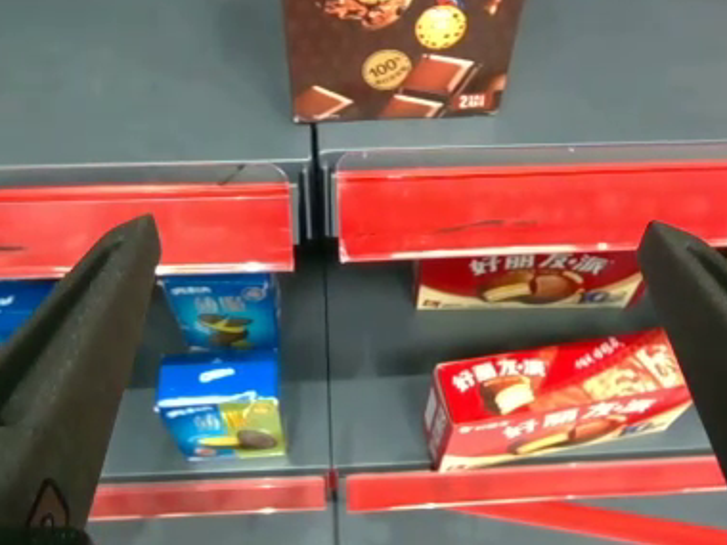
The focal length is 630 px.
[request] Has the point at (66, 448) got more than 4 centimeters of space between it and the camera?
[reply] Yes
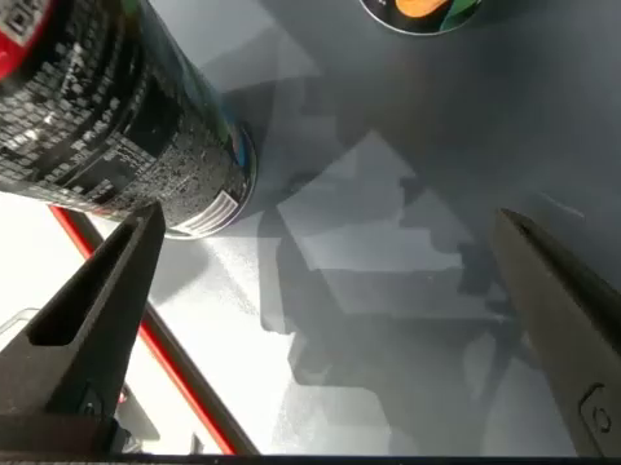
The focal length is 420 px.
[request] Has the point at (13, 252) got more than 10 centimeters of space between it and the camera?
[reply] Yes
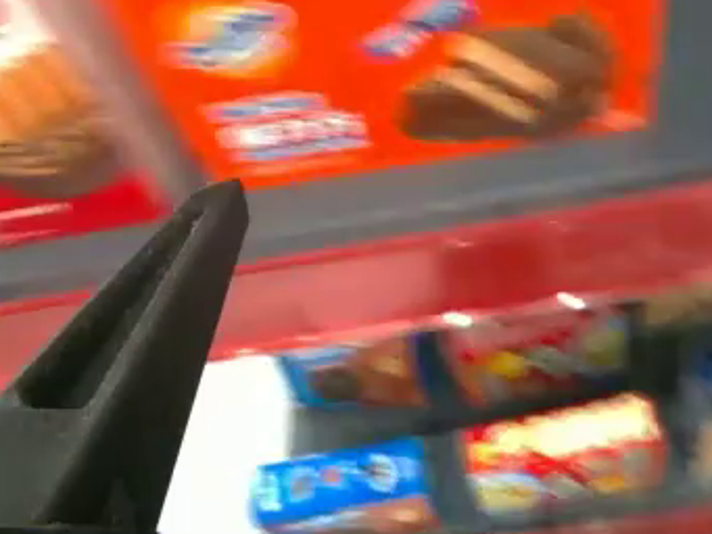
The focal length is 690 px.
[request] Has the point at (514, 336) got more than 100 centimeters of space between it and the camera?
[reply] No
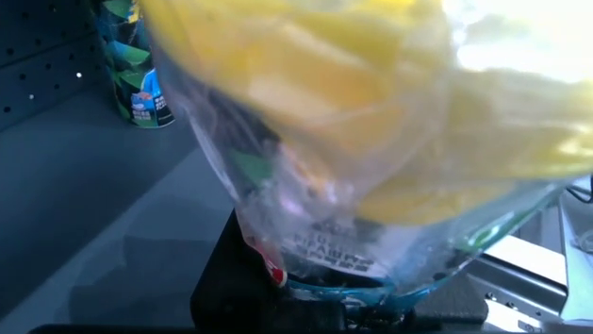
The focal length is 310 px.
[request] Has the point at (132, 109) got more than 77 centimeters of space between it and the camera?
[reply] No
